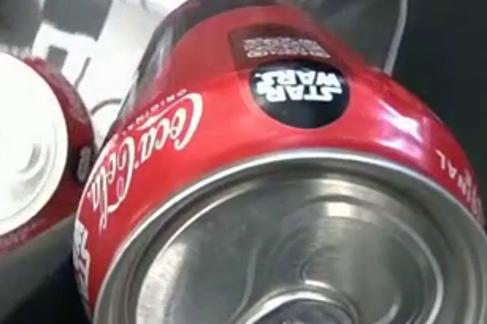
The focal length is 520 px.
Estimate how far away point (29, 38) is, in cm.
26.7
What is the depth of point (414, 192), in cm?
6.7
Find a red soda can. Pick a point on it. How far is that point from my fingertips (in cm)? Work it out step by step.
Where the fingertips would meet: pixel (278, 231), depth ≈ 11.0 cm
Red soda can: pixel (287, 272), depth ≈ 7.0 cm
Ahead = object depth − fingertip depth = 7.0 − 11.0 = -4.0 cm
Right of the fingertips ≈ -0.2 cm
Down from the fingertips ≈ -0.1 cm
Distance = √(ahead² + right² + down²) = √((-4.0)² + (-0.2)² + (-0.1)²) = 4.0 cm
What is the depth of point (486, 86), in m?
0.32
